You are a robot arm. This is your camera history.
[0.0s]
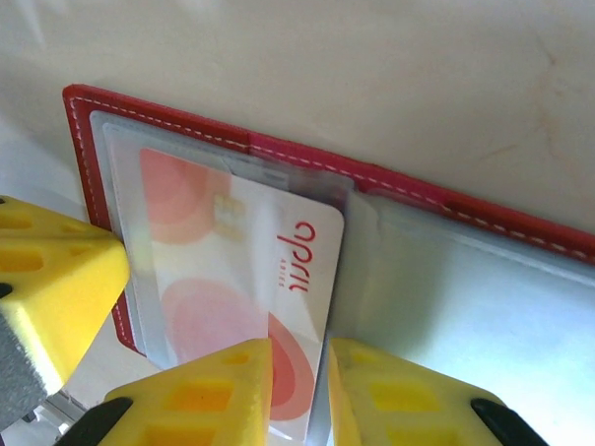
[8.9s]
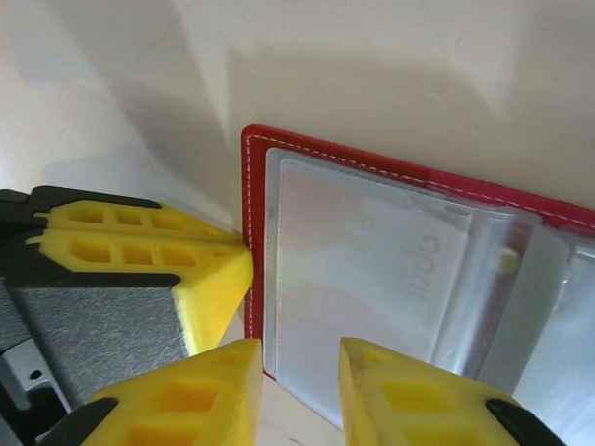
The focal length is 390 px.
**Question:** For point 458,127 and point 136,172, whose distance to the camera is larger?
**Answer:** Farther: point 136,172

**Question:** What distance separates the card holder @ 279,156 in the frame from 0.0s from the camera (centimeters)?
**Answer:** Roughly 8.4 cm from the viewpoint.

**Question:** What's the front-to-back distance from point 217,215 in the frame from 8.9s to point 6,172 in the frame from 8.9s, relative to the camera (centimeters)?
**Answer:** 14.8 cm, approximately.

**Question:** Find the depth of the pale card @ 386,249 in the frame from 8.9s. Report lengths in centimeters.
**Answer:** Around 9.9 cm.

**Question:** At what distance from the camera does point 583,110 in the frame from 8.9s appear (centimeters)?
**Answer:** That's 7.1 cm.

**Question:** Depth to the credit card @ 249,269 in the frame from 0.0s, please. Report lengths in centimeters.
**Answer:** I'd say 9.9 cm.

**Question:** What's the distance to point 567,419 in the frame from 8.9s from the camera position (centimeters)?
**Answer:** Around 8.3 cm.

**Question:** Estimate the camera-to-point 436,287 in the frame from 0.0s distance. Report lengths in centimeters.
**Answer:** Point 436,287 in the frame from 0.0s sits about 7.7 cm away.

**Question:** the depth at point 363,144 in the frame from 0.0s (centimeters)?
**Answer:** Roughly 7.5 cm.

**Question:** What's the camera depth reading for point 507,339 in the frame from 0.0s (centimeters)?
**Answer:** Maybe 7.6 cm.

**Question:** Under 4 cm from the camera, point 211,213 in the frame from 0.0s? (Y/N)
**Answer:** N

